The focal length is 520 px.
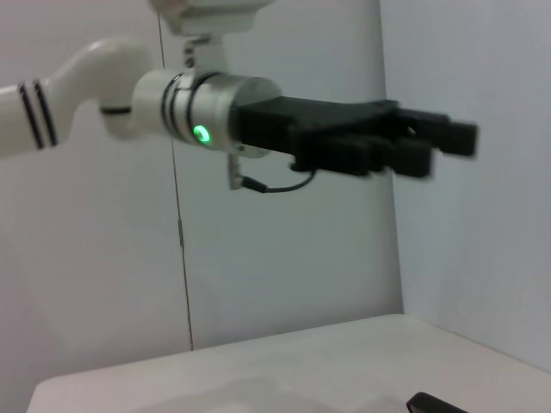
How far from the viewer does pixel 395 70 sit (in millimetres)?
827

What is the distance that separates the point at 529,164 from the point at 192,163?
0.461 metres

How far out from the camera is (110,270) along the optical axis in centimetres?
77.7

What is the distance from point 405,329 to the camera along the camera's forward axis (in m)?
0.820

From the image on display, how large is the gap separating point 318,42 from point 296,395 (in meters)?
0.525

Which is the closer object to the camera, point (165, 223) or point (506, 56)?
point (506, 56)

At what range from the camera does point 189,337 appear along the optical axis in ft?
2.703

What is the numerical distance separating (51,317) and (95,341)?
0.240ft

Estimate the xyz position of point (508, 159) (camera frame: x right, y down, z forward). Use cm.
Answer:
(27.4, -5.8, 63.6)

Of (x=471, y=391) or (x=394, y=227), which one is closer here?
(x=471, y=391)

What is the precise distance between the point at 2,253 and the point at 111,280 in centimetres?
15.0

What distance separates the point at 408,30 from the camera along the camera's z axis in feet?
2.565

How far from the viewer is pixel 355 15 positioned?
83.5 centimetres

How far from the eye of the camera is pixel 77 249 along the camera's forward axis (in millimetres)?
760

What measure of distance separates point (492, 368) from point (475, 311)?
0.099m

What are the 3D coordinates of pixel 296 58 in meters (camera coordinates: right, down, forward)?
(0.024, -0.234, 0.817)

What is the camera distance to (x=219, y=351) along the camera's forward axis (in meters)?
0.799

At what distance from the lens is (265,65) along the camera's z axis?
805 millimetres

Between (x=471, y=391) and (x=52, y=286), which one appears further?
(x=52, y=286)

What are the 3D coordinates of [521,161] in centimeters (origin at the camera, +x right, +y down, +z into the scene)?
(28.1, -5.5, 61.7)

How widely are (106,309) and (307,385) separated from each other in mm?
330
